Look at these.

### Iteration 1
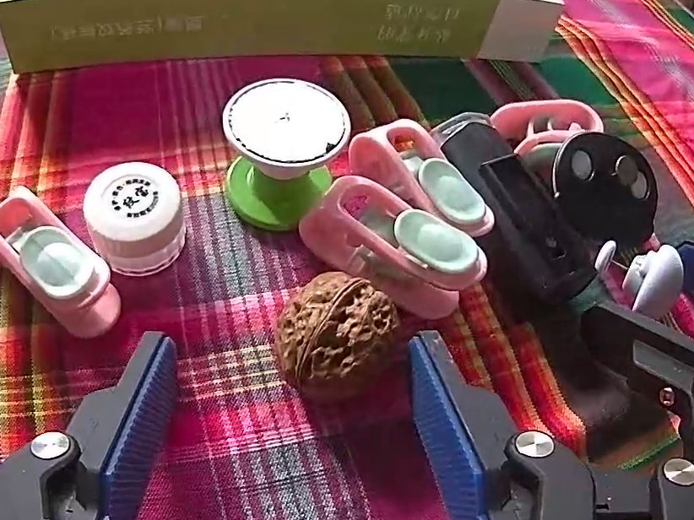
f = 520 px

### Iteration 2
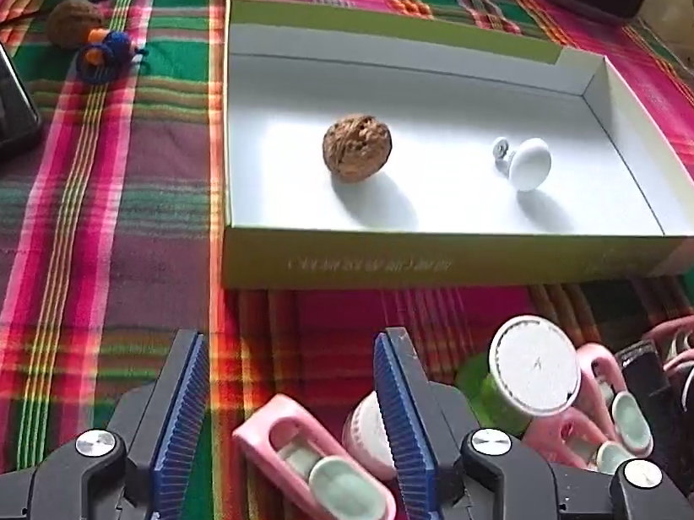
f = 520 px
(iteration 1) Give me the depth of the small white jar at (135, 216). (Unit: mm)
Around 131mm.
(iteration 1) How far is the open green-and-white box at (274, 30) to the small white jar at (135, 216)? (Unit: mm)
Around 102mm.
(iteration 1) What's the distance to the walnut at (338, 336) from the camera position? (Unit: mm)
Around 110mm.
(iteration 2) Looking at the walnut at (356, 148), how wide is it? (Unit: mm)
Around 29mm.
